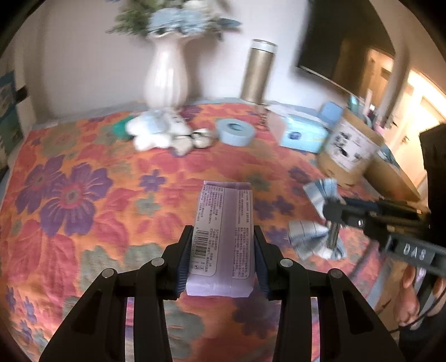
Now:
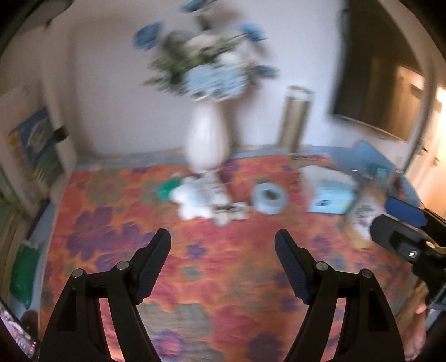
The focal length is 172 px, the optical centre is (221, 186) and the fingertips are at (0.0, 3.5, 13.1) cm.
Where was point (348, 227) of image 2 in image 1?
[326, 161]
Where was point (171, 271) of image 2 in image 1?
[122, 205]
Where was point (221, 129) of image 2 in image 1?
[182, 70]
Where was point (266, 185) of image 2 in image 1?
[231, 120]
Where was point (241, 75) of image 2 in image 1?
[204, 17]
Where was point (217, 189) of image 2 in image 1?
[176, 119]
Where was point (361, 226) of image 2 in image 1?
[342, 155]
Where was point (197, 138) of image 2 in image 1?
[157, 76]
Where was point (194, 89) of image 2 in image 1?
[156, 27]
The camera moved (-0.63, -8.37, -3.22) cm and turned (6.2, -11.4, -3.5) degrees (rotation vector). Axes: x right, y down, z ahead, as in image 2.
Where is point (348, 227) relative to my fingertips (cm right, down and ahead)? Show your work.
Match in image 1: (326, 161)
Lens distortion: too large to triangulate
Depth ≈ 24.7 cm
Right of the camera ≈ 23.8 cm
Down from the camera ≈ 7.6 cm
From the fingertips = (right, down, depth) − fingertips = (23.8, 7.6, 24.7) − (0.0, 3.5, 13.1) = (23.8, 4.1, 11.6) cm
Between the fingers? no
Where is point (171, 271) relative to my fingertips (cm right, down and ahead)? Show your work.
Match in image 1: (122, 205)
Lens distortion: too large to triangulate
Depth ≈ 21.0 cm
Right of the camera ≈ -6.8 cm
Down from the camera ≈ 11.8 cm
From the fingertips = (right, down, depth) − fingertips = (-6.8, 11.8, 21.0) − (0.0, 3.5, 13.1) = (-6.8, 8.3, 7.9) cm
Between the fingers? no
